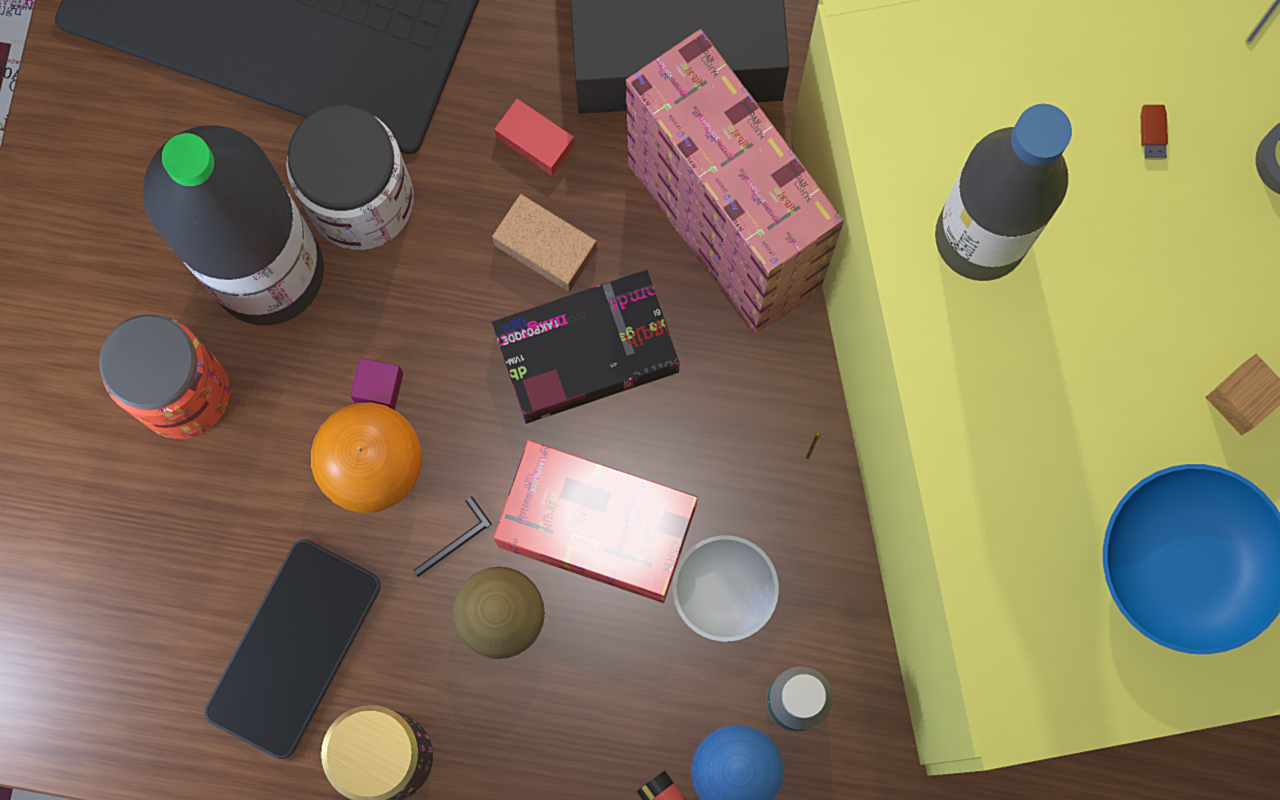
### Is the camera more than 1 m away from the jar @ (164,376)? Answer yes or no.
Yes.

### How far is the cube @ (377,383) from me, looking through this camera? In m, please. Leave out the unit.
1.71

### What's the distance between the cube @ (377,383) and the jar @ (164,376)? In m, please. Leave out the unit.
0.17

